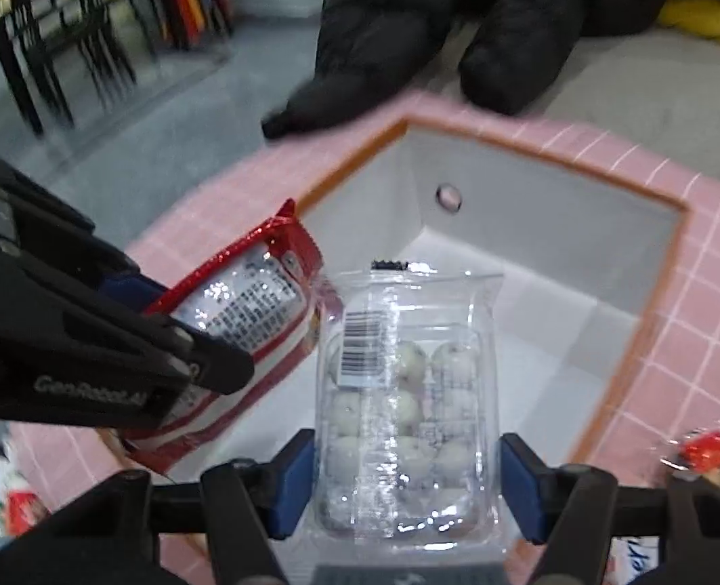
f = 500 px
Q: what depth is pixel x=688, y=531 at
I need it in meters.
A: 0.059 meters
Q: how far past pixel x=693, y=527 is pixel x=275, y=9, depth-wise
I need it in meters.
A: 2.097 meters
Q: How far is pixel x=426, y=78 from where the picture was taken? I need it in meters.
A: 0.630 meters
